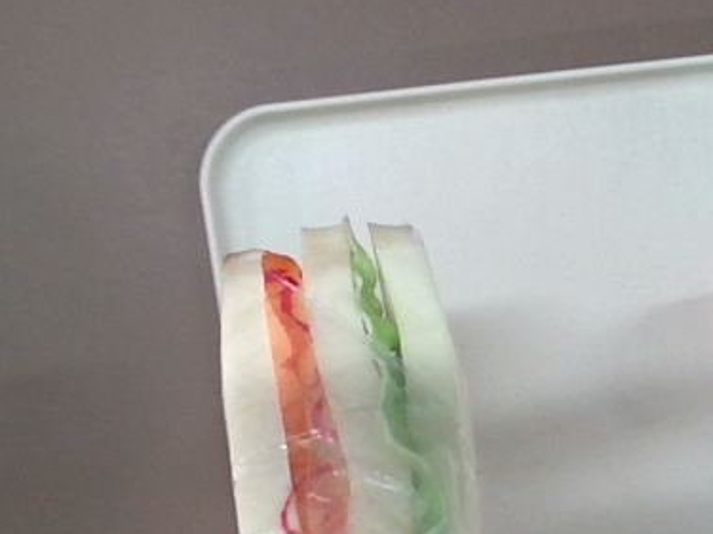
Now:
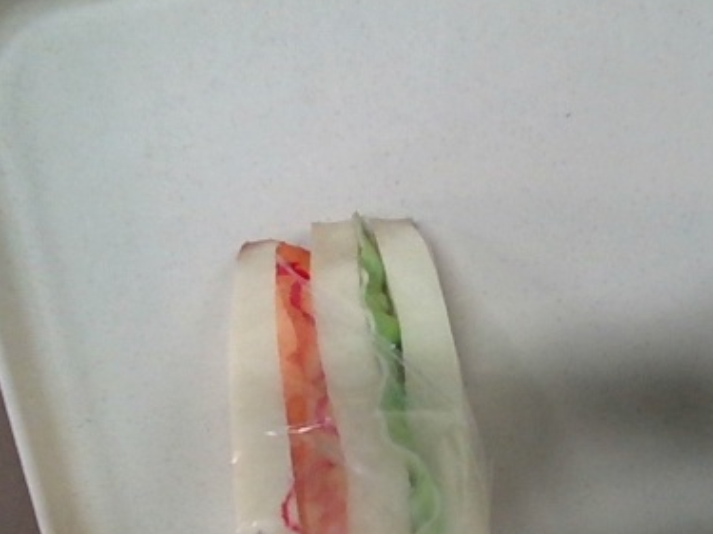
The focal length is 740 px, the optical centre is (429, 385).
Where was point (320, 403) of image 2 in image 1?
moved
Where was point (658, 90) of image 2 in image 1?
[611, 205]
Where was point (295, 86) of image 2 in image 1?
[409, 186]
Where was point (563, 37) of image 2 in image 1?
[561, 171]
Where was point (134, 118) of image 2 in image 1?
[314, 196]
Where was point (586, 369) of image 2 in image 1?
[562, 358]
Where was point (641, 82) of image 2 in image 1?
[602, 200]
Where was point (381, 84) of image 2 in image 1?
[458, 189]
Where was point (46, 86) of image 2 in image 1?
[264, 173]
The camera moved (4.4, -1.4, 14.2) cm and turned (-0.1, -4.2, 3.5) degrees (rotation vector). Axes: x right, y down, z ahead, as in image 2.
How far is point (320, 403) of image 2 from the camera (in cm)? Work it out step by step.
Match in image 1: it moved, so can't triangulate
Estimated depth ≈ 14.0 cm
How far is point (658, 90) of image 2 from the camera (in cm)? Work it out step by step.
Match in image 1: (611, 205)
Lens distortion: small
Without the rotation = (611, 205) rotated by (0.1, 4.2, -3.5) degrees = (658, 187)
Shift in y = 187 - 90 = 97 px
Pixels from centre = 187 - 385 = -198 px
Depth = (focal length * move down - pixels from centre * move ahead) / shift = (740 * (-1.4) - (-198) * 14.2) / 97 = (-1036 - (-2811.6)) / 97 = 1775.6 / 97 = 18.3 cm
